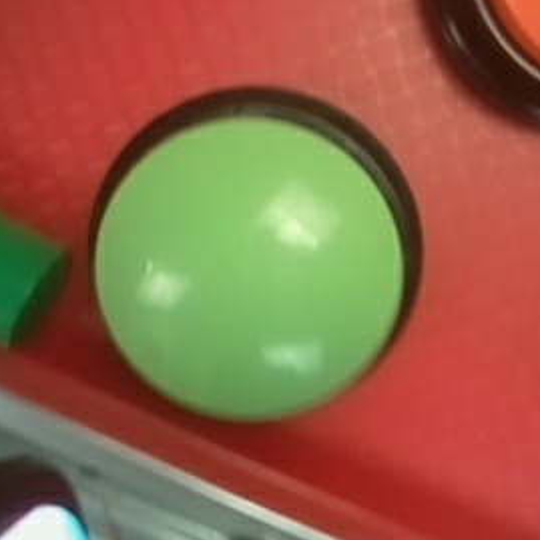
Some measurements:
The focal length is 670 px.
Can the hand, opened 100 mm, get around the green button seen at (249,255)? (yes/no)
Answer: yes
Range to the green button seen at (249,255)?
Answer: 146 mm
